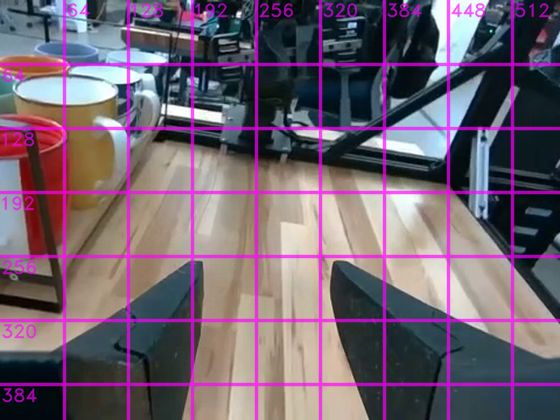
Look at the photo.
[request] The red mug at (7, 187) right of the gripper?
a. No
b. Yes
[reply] a. No
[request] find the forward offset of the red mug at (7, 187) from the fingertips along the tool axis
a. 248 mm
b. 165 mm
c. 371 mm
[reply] b. 165 mm
